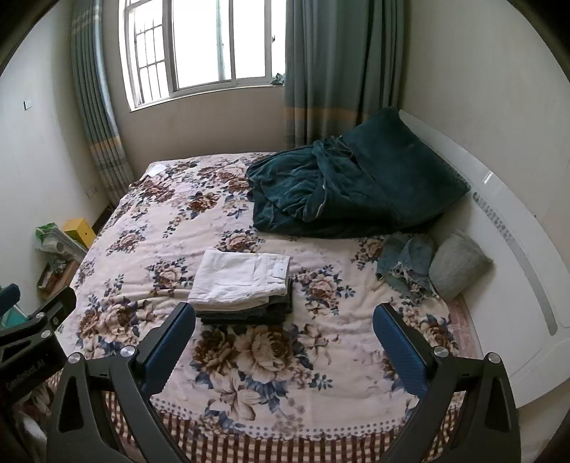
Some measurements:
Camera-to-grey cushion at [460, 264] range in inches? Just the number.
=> 24.9
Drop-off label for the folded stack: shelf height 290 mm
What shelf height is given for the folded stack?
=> 290 mm
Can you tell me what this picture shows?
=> A gripper hovers over a bed with a floral sheet, where folded clothes are stacked in the middle and a dark green garment lies near the headboard, below a curtained window.
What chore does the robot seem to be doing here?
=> Folding and stacking clothes
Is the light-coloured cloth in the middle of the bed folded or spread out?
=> Folded
